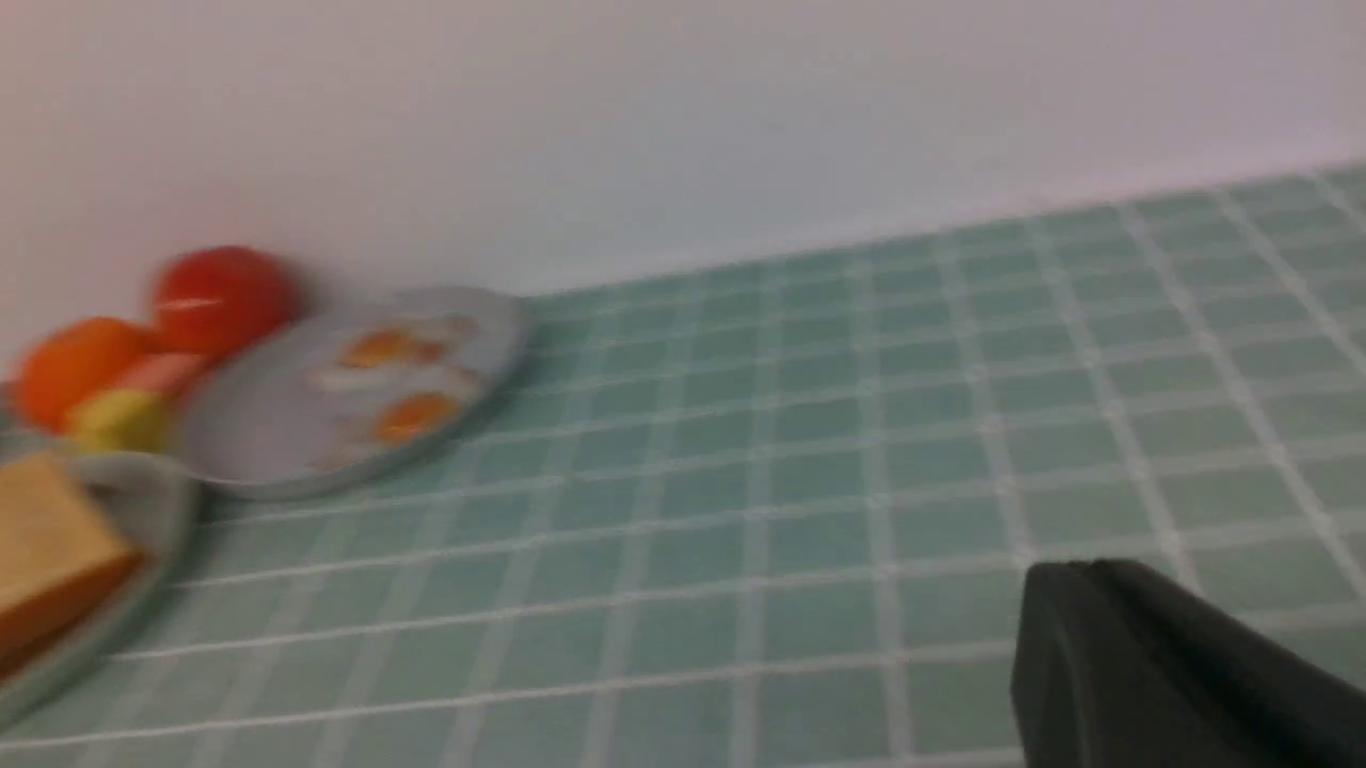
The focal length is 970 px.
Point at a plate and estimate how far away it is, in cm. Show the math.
Pixel: (348, 393)
Edge pixels: (174, 453), (529, 335)
Apparent size = sqrt((529 - 174)^2 + (453 - 335)^2) = 374 px
True size ≈ 18.8 cm
Depth = focal length * true size / apparent size = 970 * 18.8 / 374 = 48.8 cm
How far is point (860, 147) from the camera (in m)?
0.55
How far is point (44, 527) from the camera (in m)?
0.42
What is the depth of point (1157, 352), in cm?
42.1
